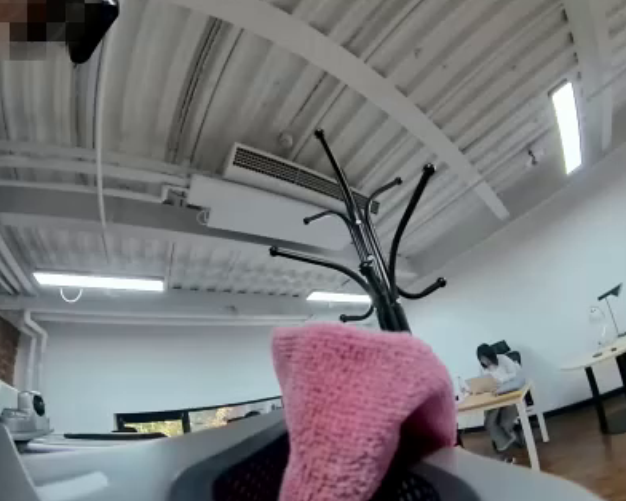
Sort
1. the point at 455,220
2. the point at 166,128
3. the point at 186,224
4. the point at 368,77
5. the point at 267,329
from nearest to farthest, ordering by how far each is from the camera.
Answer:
the point at 368,77 < the point at 166,128 < the point at 186,224 < the point at 455,220 < the point at 267,329

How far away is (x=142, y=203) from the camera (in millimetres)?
1896

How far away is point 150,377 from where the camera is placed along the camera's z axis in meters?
2.57

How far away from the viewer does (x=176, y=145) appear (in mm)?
1663

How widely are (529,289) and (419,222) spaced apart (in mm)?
1652

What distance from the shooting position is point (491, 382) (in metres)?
1.74

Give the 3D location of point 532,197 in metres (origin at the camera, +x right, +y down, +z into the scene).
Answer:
(2.689, -0.786, 2.358)

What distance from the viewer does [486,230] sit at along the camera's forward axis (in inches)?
113.09

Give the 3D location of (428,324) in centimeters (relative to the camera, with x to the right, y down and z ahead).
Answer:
(181.5, 112.4, 338.5)

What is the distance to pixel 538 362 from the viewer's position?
195.4 cm

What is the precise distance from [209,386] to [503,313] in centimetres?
410.4

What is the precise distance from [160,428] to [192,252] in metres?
2.37

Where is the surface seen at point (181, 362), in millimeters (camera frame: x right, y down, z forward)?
(-1848, 1479, 2879)

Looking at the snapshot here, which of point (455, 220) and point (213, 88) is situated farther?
point (455, 220)

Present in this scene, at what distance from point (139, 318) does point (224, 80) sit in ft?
8.48

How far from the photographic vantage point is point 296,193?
1.93 m

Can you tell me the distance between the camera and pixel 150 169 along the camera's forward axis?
1.53 metres

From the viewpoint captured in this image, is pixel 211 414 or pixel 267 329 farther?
pixel 267 329

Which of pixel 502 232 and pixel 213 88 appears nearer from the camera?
pixel 213 88

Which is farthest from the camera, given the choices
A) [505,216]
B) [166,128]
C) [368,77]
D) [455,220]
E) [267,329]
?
[267,329]

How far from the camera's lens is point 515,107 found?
1.72 metres

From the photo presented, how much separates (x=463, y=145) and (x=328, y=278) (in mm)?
2666

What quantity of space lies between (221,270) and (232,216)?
141.9cm
